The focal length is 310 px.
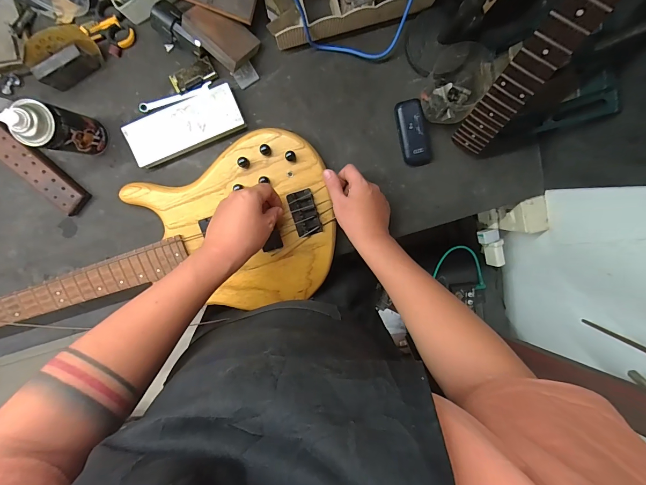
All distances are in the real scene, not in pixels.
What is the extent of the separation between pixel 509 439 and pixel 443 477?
10.4 cm

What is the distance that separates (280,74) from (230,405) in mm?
530

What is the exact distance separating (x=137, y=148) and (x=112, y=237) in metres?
0.178

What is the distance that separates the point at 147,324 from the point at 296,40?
0.497 metres

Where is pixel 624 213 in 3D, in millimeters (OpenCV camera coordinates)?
(439, -42, 457)

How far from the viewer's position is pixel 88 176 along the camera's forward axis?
22.54 inches

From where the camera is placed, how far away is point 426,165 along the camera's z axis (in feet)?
1.911

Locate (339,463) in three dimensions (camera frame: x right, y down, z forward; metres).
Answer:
(0.009, 0.123, 0.175)

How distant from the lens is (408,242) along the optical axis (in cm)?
93.1

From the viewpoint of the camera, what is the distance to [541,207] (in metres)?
0.612

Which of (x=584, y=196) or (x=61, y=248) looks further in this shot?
(x=61, y=248)

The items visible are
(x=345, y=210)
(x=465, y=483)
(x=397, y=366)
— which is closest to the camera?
(x=465, y=483)

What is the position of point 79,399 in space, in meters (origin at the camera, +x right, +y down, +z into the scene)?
(-0.221, 0.143, 0.284)

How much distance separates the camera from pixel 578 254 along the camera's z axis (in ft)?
1.839

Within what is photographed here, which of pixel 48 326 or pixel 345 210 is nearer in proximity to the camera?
pixel 345 210

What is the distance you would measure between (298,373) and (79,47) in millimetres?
616

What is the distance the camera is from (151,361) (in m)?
0.340

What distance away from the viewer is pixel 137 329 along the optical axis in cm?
33.3

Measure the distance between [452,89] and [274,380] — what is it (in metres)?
0.551

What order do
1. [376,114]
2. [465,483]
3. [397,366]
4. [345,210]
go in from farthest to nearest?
[376,114], [345,210], [397,366], [465,483]

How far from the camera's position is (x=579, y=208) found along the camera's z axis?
53.8cm

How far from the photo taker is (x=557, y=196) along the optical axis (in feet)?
1.913
